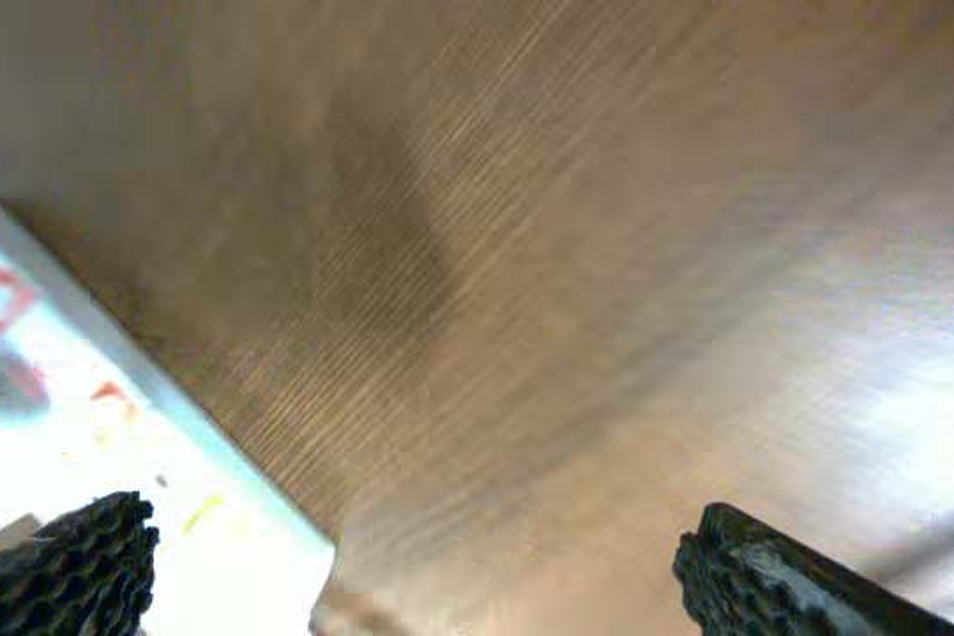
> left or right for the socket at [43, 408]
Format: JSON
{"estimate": "left"}
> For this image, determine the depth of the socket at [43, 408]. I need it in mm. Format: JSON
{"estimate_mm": 188}
